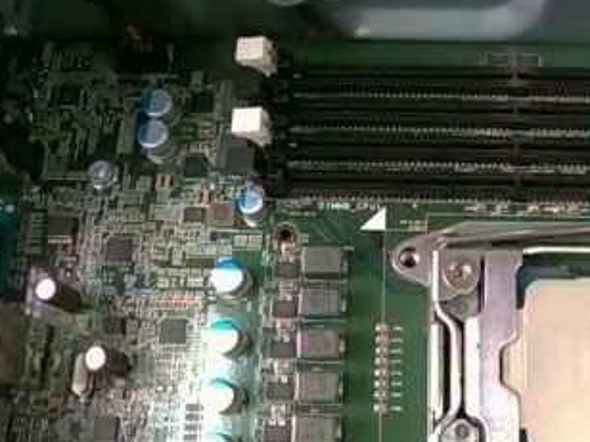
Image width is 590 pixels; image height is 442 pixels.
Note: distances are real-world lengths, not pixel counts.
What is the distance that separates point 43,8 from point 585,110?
145 millimetres

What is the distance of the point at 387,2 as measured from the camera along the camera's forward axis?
205 millimetres

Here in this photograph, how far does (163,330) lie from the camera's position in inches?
7.63

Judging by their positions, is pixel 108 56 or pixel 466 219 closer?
pixel 466 219

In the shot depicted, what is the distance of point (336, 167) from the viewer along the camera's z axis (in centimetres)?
20.0

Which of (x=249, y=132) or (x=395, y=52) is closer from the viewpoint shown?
(x=249, y=132)

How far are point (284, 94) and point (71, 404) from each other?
0.093 meters

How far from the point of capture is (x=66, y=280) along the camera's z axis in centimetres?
20.3

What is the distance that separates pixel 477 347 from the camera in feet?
0.578

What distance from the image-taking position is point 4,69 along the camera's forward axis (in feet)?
0.729

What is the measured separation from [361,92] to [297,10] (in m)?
0.027

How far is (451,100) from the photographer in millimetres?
202

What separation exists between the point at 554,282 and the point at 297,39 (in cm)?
9.8

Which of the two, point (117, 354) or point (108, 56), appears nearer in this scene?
point (117, 354)

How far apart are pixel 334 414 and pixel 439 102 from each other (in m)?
0.086

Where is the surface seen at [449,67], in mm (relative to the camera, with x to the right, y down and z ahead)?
(42, -41, 202)

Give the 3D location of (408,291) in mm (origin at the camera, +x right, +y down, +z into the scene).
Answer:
(29, 18, 188)

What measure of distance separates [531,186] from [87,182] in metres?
0.117

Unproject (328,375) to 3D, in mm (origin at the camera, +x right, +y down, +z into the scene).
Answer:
(8, 37, 179)

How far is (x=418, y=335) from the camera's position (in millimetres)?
185

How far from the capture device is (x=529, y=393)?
17.0cm
